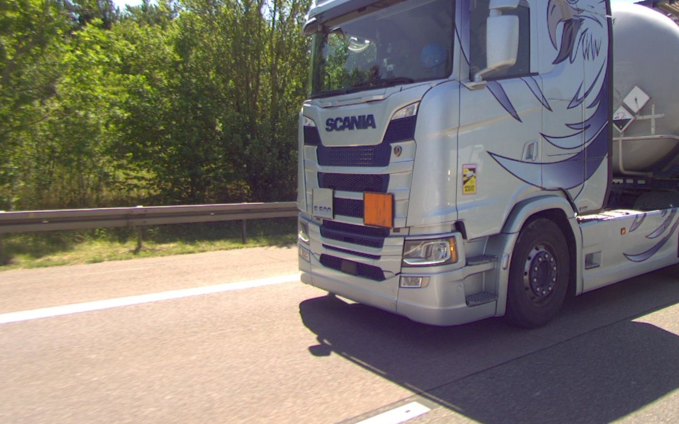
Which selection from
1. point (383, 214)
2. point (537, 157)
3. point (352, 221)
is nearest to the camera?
point (537, 157)

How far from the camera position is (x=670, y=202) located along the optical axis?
7.05m

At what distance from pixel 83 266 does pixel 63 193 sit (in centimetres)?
532

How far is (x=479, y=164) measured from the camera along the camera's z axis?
4.40 m

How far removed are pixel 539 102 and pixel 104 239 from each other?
9.36 m

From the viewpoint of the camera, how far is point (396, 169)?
514 centimetres

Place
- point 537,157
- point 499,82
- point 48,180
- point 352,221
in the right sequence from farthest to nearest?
point 48,180
point 352,221
point 537,157
point 499,82

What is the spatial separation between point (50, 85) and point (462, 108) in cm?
1225

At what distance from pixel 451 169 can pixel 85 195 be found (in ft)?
35.7

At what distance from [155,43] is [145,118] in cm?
216

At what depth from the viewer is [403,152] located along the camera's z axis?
508 cm

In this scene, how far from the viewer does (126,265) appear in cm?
796

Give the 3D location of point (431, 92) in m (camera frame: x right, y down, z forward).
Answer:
(0.84, -1.05, 4.70)

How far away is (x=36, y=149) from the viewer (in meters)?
13.3

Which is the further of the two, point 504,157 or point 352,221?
point 352,221

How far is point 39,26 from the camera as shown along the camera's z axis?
37.1ft

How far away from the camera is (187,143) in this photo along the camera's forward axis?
43.3ft

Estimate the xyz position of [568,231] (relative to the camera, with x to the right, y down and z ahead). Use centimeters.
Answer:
(226, 19, 507)

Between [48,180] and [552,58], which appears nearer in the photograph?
[552,58]

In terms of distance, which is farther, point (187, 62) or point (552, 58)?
point (187, 62)

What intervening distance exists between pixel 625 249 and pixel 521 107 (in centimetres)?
237

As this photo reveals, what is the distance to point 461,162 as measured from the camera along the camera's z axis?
14.6ft

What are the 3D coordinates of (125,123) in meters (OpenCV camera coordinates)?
(-5.16, -2.11, 13.23)
